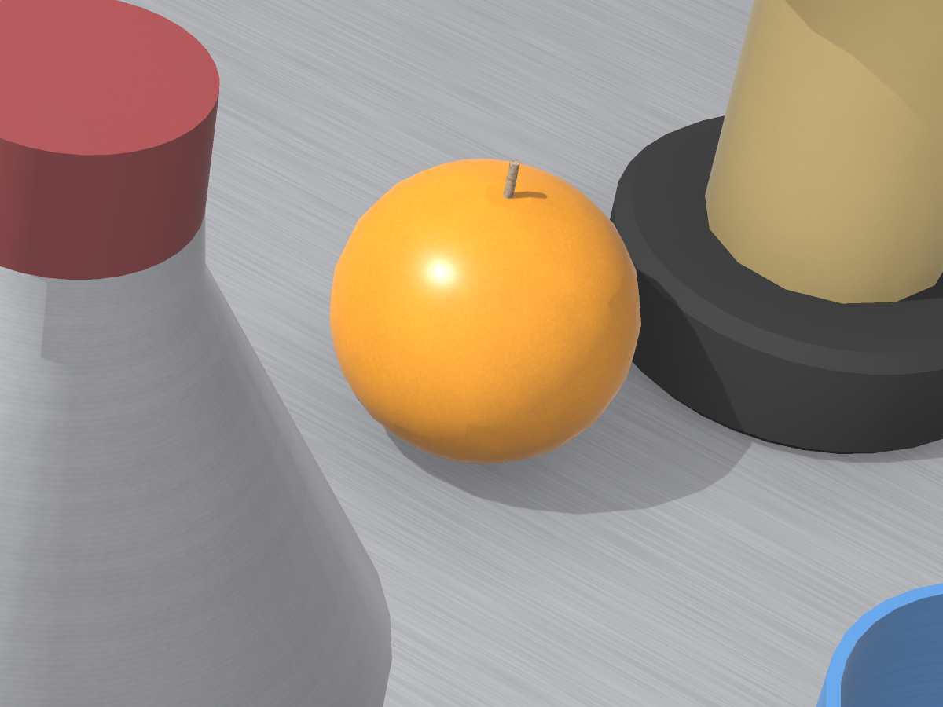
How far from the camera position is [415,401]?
27.75 inches

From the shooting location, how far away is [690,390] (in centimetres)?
76.5

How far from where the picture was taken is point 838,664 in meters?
0.587

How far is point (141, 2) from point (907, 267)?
0.267 m

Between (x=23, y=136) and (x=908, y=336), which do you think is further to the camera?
(x=908, y=336)

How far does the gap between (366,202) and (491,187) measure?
4.64 inches

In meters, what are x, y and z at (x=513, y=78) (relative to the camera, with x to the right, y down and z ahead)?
(0.013, -0.085, 0.887)

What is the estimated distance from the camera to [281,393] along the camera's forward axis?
2.465ft

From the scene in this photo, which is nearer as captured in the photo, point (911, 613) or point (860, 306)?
point (911, 613)

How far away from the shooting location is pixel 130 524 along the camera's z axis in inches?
12.17

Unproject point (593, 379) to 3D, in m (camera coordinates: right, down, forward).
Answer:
(0.030, 0.006, 0.708)

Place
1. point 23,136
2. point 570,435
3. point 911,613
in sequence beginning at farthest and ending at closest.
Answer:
point 570,435 > point 911,613 > point 23,136

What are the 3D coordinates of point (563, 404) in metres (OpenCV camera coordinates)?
(0.023, 0.013, 0.707)

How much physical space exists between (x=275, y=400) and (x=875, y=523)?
0.436 metres

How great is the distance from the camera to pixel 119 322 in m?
0.303

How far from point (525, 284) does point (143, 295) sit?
395 millimetres

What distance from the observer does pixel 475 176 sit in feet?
2.350

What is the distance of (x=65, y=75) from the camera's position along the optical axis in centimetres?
29.8

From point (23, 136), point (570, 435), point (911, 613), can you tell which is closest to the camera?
point (23, 136)

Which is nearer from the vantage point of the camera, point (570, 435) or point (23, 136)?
point (23, 136)

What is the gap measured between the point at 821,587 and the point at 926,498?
0.051 m

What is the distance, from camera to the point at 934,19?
707 millimetres

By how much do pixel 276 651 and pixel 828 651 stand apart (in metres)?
0.400
